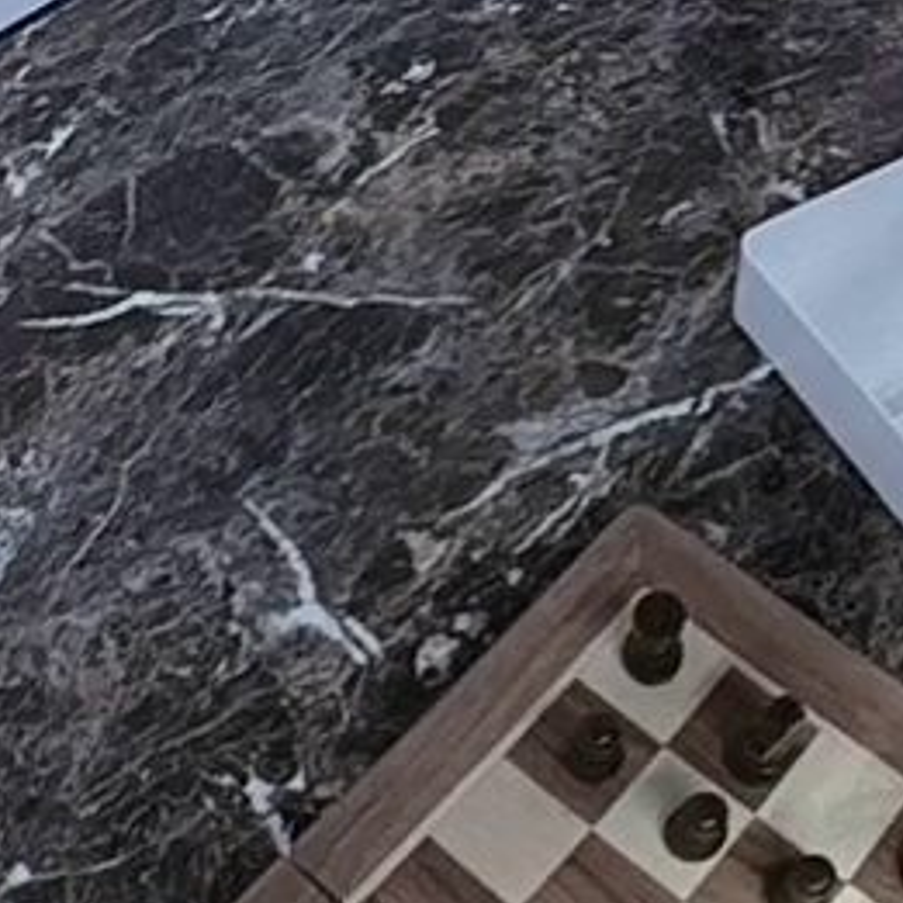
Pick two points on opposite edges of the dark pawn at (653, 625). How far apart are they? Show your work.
Actual size ≈ 2.5 cm
Endpoints: (653, 593), (653, 683)
Size in pixels = 683 − 593 = 90 px
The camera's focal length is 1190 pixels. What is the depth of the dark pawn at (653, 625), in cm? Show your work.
Distance from the camera = focal length × actual size ÷ size in pixels = 1190 × 2.5 ÷ 90 = 33.1 cm
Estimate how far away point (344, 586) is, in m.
0.358
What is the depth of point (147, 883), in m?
0.301
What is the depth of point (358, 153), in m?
0.468
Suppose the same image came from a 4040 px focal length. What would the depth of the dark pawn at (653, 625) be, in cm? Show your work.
Distance from the camera = focal length × actual size ÷ size in pixels = 4040 × 2.5 ÷ 90 = 112.2 cm
